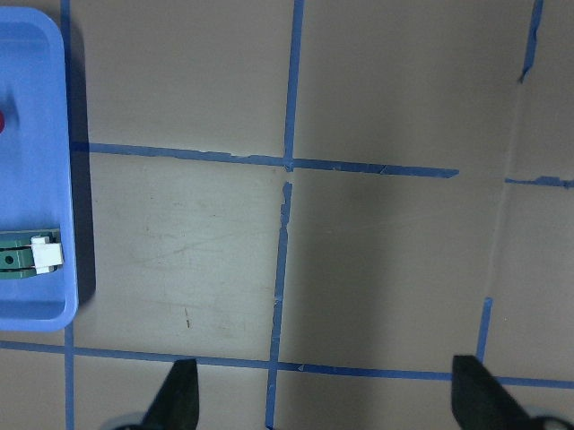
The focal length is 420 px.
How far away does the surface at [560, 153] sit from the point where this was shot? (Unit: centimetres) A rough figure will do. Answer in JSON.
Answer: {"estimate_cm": 45}
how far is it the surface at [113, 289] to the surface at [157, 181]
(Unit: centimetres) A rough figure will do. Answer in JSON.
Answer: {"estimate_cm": 14}
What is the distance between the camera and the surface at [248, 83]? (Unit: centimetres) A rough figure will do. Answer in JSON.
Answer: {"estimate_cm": 44}
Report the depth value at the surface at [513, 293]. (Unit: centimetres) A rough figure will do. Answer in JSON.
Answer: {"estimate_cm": 47}
